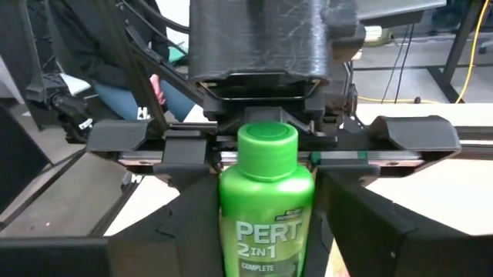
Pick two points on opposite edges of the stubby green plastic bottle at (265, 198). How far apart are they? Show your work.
True span: about 3.4 cm
Endpoints: (219, 198), (313, 198)
Span in pixels = 313 - 219 = 94 px
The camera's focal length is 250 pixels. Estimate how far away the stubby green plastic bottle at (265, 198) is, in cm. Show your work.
Depth = focal length * true span / span in pixels = 250 * 3.4 / 94 = 9.0 cm
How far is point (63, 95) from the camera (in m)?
0.555
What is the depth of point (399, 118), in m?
0.121
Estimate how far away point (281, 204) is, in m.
0.084
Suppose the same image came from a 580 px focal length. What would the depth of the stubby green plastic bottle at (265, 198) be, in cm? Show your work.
Depth = focal length * true span / span in pixels = 580 * 3.4 / 94 = 21.0 cm
